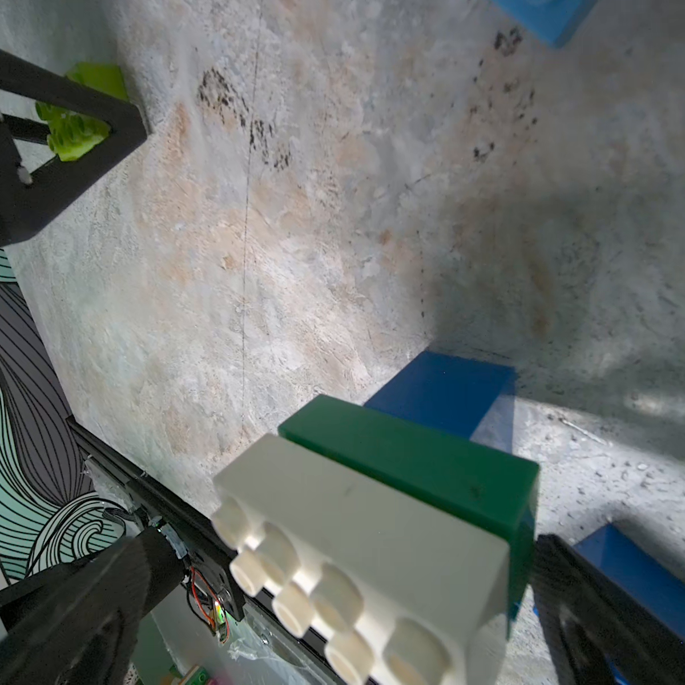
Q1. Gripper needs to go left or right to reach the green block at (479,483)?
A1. I'd say right.

